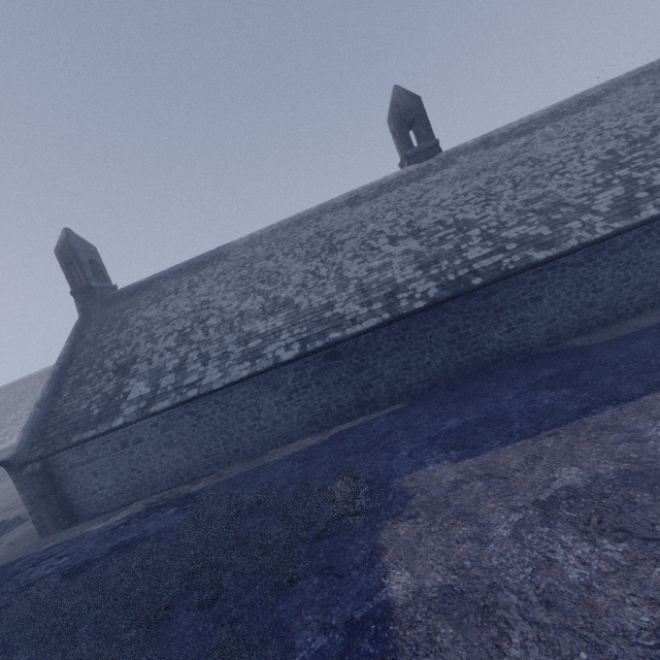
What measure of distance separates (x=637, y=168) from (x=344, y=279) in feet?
36.7

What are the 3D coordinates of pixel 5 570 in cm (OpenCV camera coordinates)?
(-1052, 781, 1070)

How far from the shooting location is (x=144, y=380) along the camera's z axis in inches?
512

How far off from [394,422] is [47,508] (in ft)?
42.9

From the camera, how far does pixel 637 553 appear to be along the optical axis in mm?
3939

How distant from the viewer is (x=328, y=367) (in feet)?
37.8

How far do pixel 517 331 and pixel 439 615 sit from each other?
30.2 ft

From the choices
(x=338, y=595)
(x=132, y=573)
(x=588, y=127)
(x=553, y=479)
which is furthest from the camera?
(x=588, y=127)

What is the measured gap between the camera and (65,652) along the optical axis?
5598mm

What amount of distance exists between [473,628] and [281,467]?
7128mm

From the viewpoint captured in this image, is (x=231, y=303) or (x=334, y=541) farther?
(x=231, y=303)

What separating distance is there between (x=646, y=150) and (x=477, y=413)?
40.8 feet

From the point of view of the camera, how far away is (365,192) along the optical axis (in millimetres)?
16859

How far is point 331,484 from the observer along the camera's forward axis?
7.47 m

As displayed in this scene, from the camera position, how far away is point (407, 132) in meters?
16.8

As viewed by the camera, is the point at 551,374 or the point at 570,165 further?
the point at 570,165

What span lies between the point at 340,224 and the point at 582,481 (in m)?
13.3

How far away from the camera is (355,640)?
423 cm

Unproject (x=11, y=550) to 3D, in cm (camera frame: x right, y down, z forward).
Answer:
(-1189, 823, 1234)

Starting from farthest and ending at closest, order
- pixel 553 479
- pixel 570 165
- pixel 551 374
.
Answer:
pixel 570 165
pixel 551 374
pixel 553 479

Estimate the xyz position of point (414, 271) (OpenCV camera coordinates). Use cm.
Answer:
(308, -213, 1209)

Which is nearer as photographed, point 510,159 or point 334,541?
point 334,541

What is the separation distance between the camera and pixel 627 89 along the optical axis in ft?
50.5
